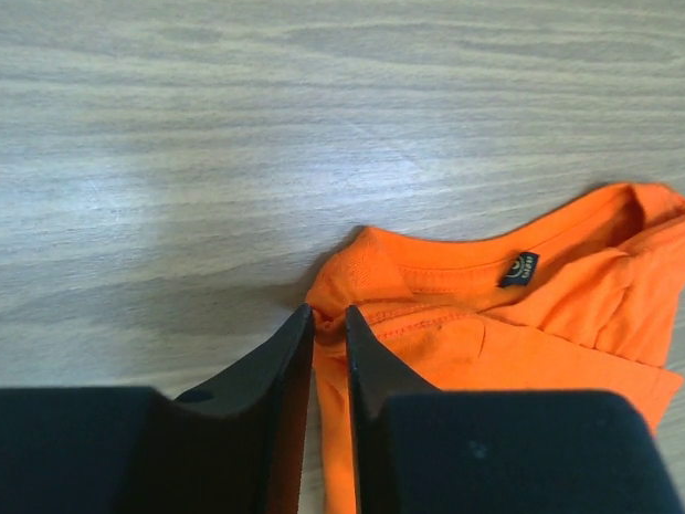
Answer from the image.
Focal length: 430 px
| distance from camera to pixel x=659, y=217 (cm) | 22.0 |
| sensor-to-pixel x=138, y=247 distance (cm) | 15.5 |
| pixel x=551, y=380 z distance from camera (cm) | 21.7 |
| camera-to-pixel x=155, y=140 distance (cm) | 15.1 |
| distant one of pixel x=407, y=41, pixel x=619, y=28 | pixel x=619, y=28 |
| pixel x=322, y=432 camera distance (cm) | 19.1 |
